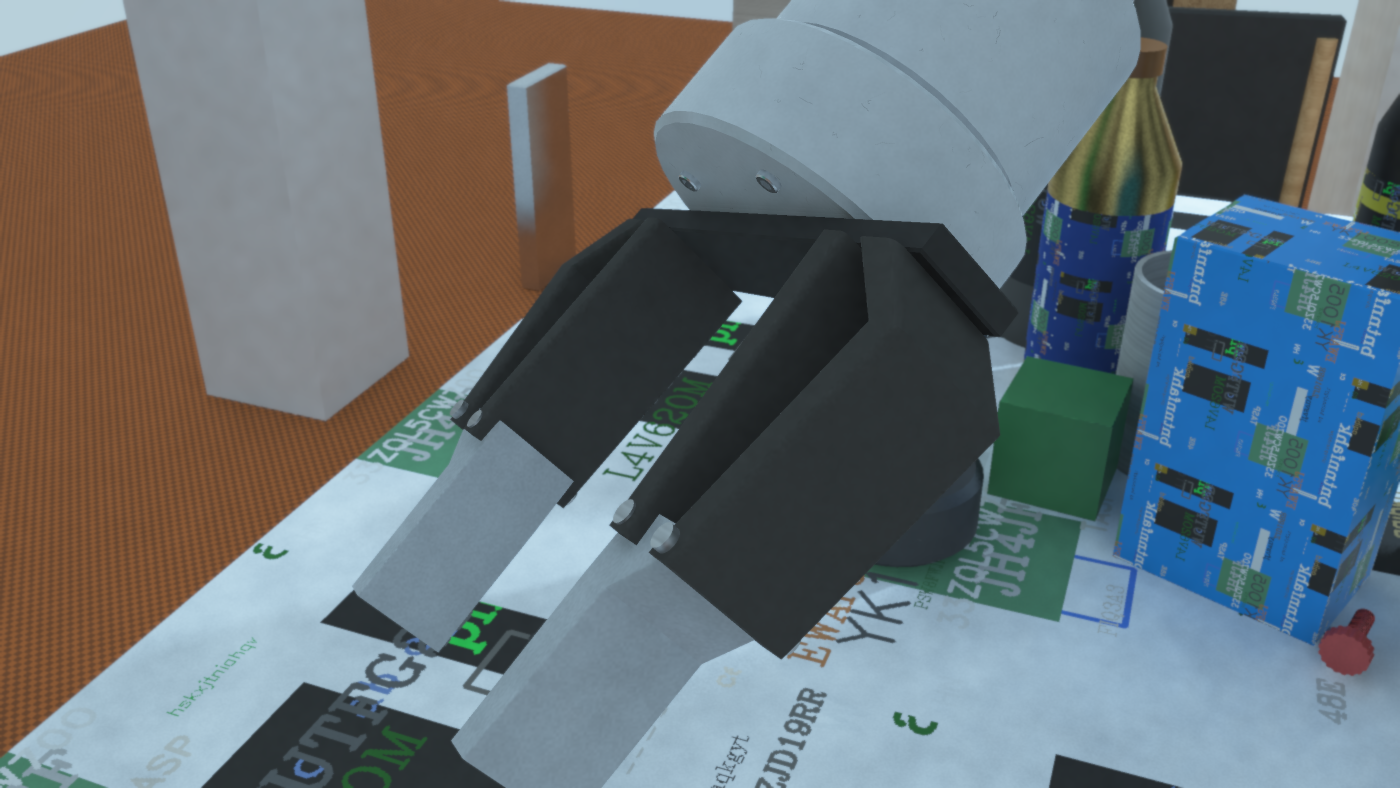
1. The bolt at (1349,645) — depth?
About 19.9 inches.
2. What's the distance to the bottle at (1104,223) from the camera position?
About 25.2 inches.
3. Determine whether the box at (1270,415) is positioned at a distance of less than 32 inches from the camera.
Yes.
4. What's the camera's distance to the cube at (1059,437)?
About 23.4 inches.
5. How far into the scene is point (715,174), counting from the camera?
About 9.8 inches.
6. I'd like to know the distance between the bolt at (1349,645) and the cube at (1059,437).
About 5.9 inches.
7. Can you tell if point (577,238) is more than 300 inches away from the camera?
No.
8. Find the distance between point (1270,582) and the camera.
About 20.8 inches.
